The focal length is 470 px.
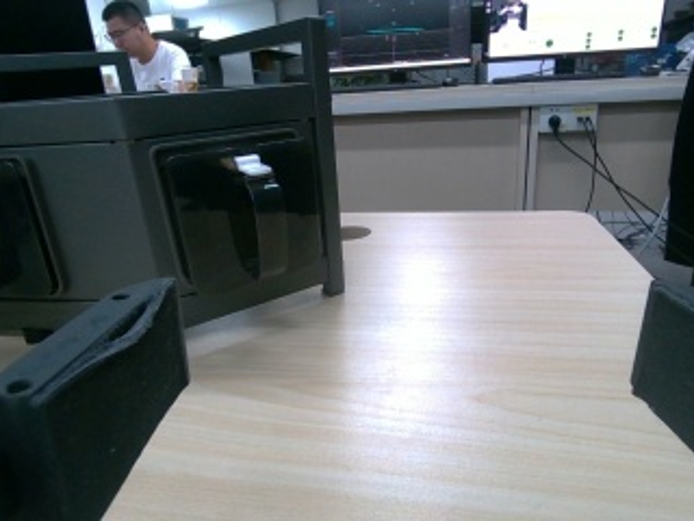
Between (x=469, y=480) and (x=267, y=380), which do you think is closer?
(x=469, y=480)

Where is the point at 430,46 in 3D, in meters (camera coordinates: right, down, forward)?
(0.316, -0.805, 1.762)

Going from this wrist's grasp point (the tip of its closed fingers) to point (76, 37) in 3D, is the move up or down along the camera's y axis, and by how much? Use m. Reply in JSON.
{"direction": "up", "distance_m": 0.611}

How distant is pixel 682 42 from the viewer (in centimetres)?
196.4

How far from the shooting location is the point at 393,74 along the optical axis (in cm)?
186.1

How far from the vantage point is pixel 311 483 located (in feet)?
0.54

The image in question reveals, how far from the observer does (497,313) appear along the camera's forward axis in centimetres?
27.5

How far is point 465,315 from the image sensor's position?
0.906 feet

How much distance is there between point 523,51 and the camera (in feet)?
5.75

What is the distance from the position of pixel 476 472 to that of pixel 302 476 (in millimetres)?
61

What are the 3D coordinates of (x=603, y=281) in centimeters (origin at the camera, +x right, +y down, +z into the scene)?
(17.3, 1.4, 31.0)

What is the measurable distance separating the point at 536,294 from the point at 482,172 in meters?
1.36

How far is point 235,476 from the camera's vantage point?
0.559ft

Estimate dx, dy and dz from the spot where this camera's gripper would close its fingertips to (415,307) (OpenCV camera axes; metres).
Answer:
(0.029, 0.022, 0.180)

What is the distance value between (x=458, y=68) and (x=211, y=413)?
6.025ft

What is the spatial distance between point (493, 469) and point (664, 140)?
1616mm

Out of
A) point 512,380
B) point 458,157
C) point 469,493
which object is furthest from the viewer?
point 458,157

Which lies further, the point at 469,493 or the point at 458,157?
the point at 458,157

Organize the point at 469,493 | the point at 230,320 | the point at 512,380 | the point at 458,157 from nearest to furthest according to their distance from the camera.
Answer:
1. the point at 469,493
2. the point at 512,380
3. the point at 230,320
4. the point at 458,157

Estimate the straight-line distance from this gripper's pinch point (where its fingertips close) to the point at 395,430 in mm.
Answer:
96

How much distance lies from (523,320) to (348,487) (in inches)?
5.93

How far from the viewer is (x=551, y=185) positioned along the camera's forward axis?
1.52 metres

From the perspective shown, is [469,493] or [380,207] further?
[380,207]

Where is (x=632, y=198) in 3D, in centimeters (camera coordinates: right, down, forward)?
(92.1, -20.0, 148.1)

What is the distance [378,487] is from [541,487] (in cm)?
5.4

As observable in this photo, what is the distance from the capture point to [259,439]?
0.19m

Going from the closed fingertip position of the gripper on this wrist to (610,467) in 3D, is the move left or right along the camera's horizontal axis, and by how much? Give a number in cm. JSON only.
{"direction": "right", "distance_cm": 7.8}
